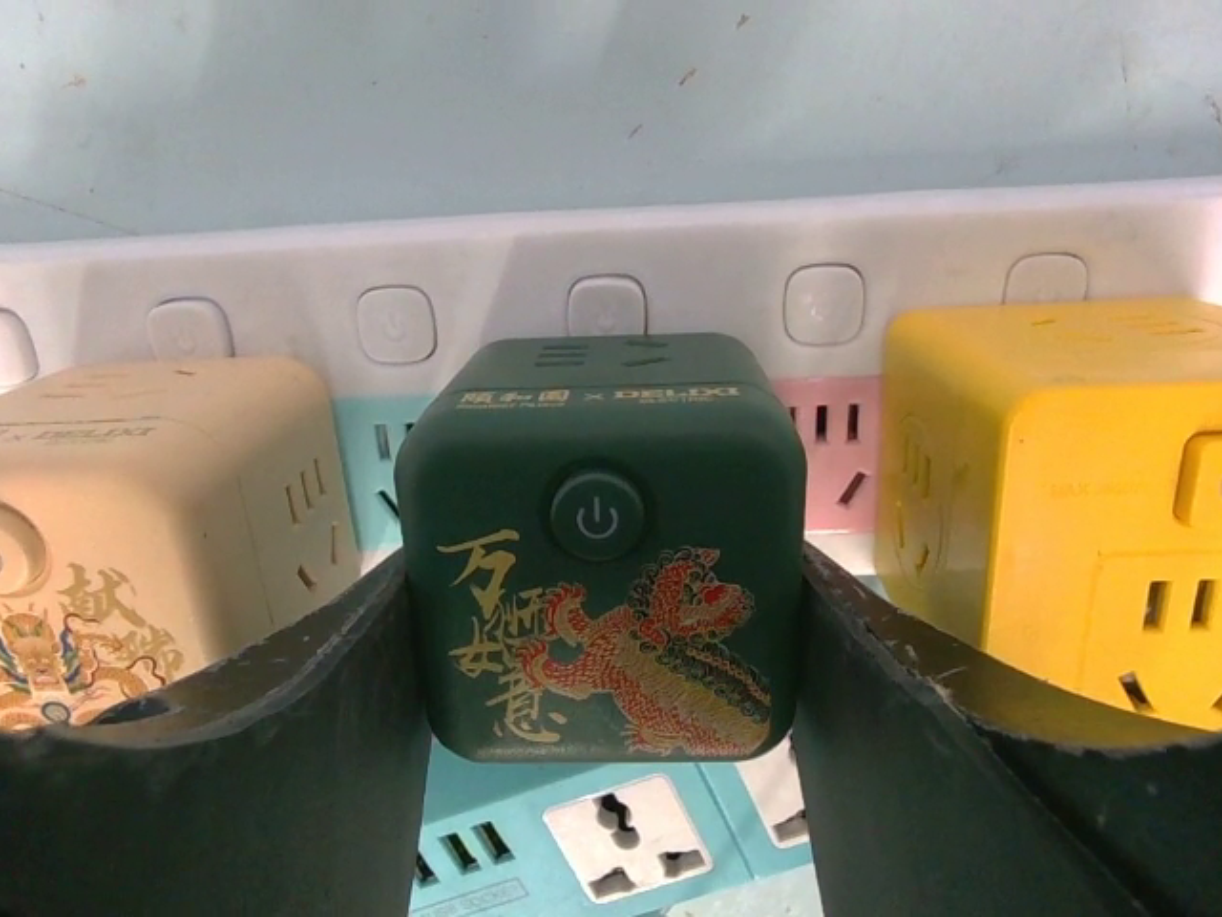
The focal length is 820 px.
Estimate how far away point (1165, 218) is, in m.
0.15
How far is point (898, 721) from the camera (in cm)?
8.3
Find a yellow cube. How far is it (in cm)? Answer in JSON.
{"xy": [1135, 518], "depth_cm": 10.6}
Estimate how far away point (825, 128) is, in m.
0.17
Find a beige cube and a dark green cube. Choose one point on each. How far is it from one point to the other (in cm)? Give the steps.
Beige cube: pixel (65, 554), depth ≈ 11.3 cm
Dark green cube: pixel (600, 543), depth ≈ 11.2 cm
Difference across the image ≈ 7.5 cm
Depth difference = 11.3 - 11.2 = 0.1 cm
Straight-line distance = √(difference across the image² + depth difference²) = √(7.5² + 0.1²) = 7.5 cm
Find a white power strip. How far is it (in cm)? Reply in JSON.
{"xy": [600, 289], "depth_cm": 15.8}
